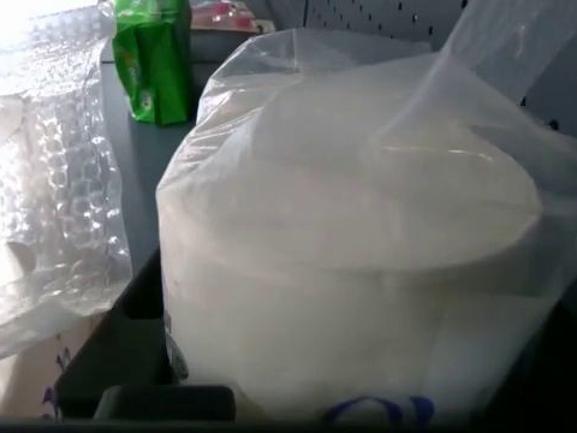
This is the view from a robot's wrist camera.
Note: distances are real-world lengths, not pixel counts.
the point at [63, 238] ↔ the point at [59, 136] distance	3.4 centimeters.
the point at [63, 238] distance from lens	11.2 centimeters.
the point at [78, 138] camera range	12.4 centimeters.
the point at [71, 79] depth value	13.6 centimeters.
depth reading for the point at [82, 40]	14.6 centimeters.
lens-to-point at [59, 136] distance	12.3 centimeters.
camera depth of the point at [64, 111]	12.9 centimeters.
